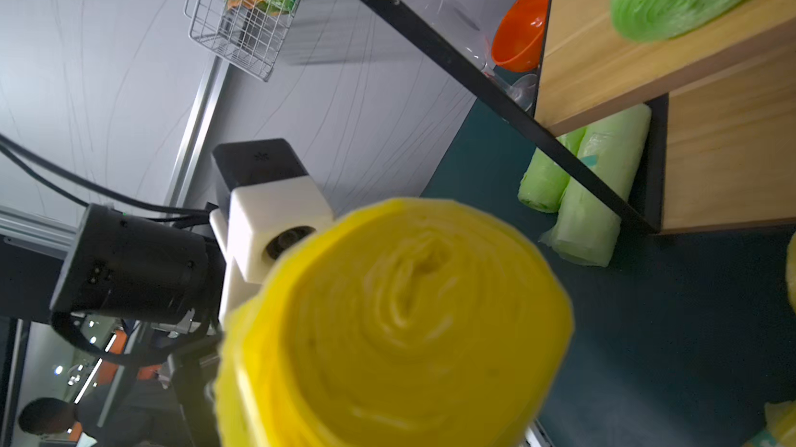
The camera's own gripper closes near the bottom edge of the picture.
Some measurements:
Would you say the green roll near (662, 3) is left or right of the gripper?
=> right
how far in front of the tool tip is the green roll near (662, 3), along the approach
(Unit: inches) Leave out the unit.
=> 3.4
